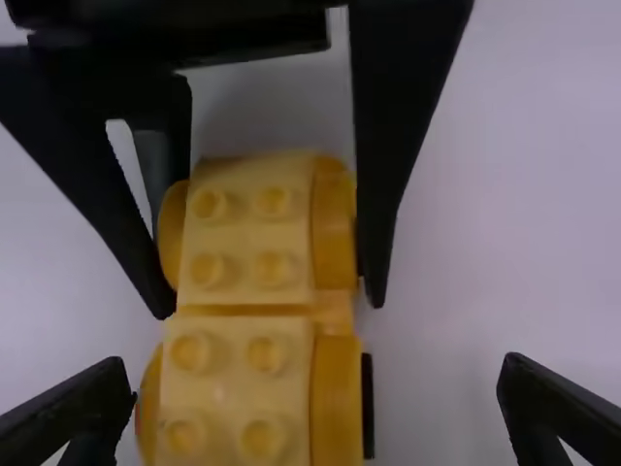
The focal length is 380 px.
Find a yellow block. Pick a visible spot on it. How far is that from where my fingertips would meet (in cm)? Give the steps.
Where the fingertips would meet: at (314, 377), depth: about 9.5 cm
Yellow block: at (337, 390), depth: about 8.1 cm
Ahead = object depth - fingertip depth = 8.1 - 9.5 = -1.4 cm
Right of the fingertips: about 0.5 cm
Down from the fingertips: about -0.2 cm
Total distance = sqrt(ahead^2 + right^2 + down^2) = sqrt((-1.4)^2 + 0.5^2 + (-0.2)^2) = 1.5 cm
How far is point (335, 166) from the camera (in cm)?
10.2
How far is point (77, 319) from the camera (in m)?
0.13
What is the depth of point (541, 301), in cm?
12.5
